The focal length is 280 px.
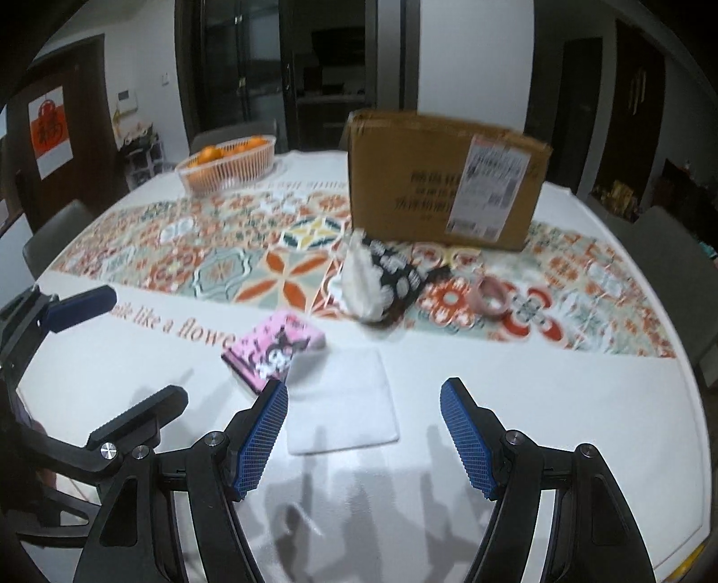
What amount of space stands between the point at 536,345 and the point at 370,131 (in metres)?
0.27

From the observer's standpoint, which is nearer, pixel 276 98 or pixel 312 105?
pixel 276 98

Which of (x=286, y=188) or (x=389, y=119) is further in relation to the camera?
(x=286, y=188)

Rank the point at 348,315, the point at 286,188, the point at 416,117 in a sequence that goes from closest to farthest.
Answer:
1. the point at 348,315
2. the point at 416,117
3. the point at 286,188

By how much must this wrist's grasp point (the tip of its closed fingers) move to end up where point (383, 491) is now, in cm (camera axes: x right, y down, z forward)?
(1.2, 8.2, 2.2)

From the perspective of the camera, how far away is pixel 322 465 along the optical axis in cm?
16.4

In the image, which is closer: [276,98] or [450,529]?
[450,529]

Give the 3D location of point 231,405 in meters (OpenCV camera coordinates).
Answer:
(-0.104, 0.076, 0.192)

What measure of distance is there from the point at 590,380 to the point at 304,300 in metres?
0.30

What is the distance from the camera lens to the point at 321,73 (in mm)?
2585

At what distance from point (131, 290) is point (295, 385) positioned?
305 mm

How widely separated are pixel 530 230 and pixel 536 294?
17.0 centimetres

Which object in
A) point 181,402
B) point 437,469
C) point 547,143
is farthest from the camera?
point 547,143

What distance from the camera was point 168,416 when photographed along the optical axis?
9.2 centimetres

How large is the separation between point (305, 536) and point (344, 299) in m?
0.21

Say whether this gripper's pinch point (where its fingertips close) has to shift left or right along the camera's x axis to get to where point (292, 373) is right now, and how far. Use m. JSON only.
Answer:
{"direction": "left", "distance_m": 0.052}

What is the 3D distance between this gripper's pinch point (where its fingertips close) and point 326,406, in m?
0.08

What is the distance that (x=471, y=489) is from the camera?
14.7 cm

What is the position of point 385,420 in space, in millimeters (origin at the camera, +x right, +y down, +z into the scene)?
(16, 80, 186)

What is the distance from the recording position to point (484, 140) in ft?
0.75

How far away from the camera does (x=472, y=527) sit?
0.419 ft

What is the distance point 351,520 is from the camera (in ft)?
0.45

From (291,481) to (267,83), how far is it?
3.62 meters

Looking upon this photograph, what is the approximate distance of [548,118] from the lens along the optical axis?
7.172 ft

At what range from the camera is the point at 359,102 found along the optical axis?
2.58 metres

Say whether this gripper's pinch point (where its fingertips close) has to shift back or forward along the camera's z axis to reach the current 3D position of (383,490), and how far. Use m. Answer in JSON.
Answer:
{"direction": "forward", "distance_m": 0.023}

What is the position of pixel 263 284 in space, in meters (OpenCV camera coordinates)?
(-0.109, -0.026, 0.290)
